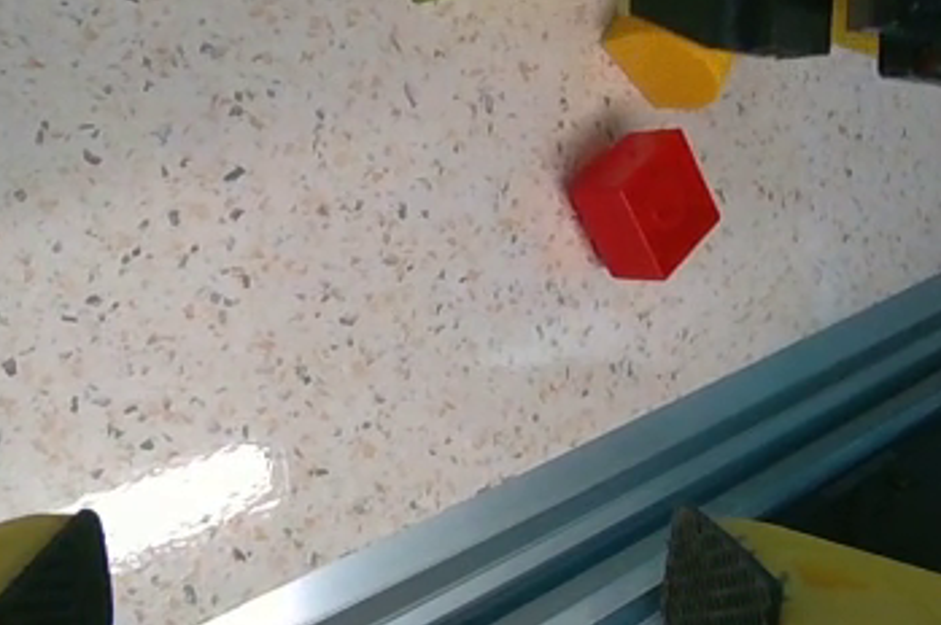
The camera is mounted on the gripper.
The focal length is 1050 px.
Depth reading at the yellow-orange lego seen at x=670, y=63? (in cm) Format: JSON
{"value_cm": 30.3}
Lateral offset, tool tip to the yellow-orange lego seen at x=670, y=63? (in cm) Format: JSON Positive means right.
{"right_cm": 8.0}
